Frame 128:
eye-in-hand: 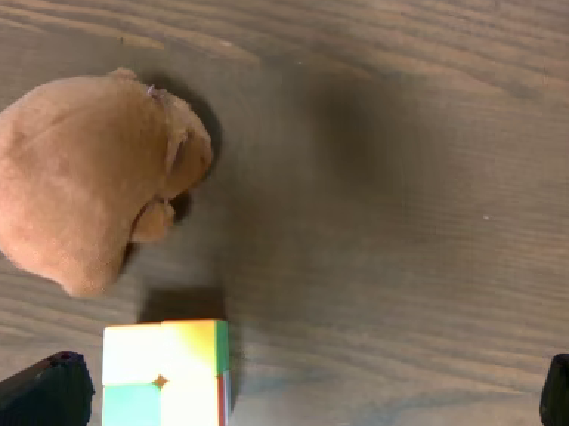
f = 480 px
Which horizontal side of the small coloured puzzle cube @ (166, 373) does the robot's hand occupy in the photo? right
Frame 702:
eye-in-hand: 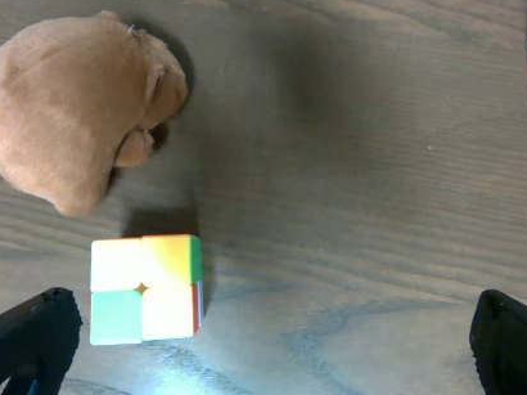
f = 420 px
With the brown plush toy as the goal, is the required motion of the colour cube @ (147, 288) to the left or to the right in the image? left
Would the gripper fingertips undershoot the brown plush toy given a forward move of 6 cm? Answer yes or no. Yes.
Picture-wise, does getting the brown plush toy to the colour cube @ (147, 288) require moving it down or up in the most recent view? down
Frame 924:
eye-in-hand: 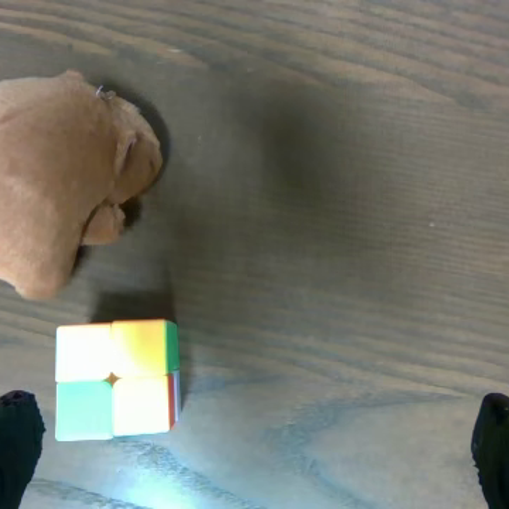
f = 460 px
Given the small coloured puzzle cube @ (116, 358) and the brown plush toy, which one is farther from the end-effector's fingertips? brown plush toy
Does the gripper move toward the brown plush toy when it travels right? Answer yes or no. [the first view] No.
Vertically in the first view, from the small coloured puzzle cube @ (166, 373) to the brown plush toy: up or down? up
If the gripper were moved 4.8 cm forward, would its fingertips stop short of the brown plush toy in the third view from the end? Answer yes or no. Yes.
